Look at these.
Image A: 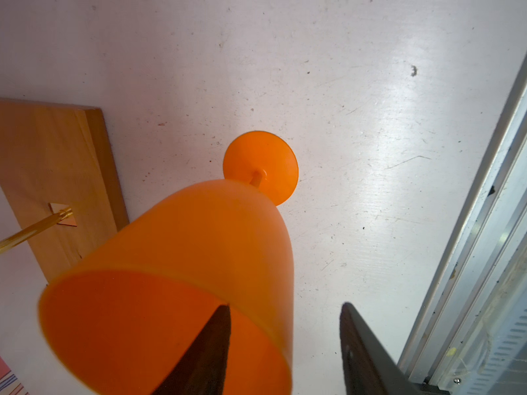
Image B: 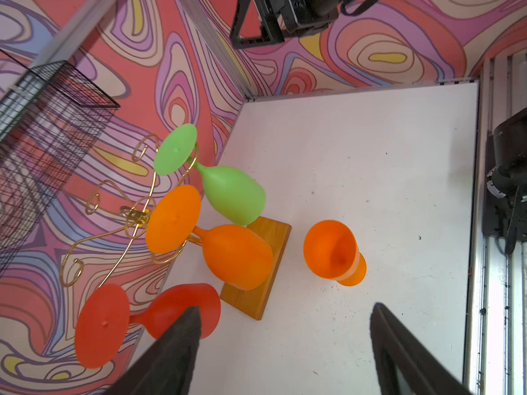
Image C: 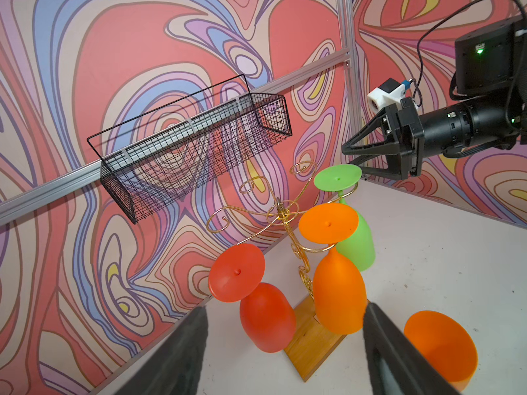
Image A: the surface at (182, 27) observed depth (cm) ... 18.0
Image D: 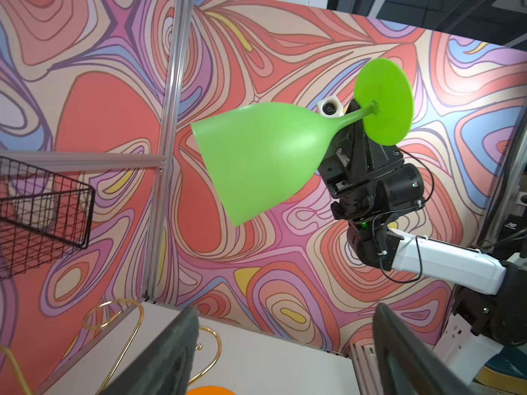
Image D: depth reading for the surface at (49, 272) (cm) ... 49.6
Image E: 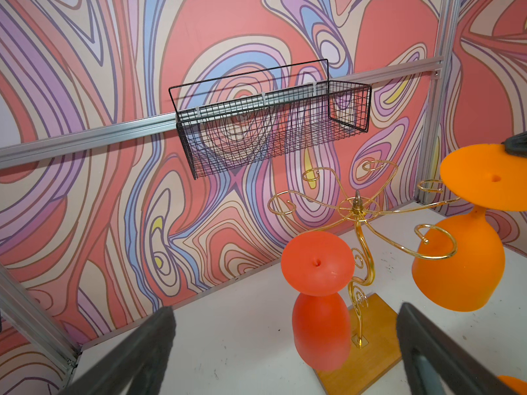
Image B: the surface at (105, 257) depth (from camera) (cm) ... 60.4
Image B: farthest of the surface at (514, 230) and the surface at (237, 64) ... surface at (237, 64)
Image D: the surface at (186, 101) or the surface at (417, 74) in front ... surface at (417, 74)
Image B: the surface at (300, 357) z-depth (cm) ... 44.0
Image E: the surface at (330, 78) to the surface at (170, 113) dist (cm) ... 42.1
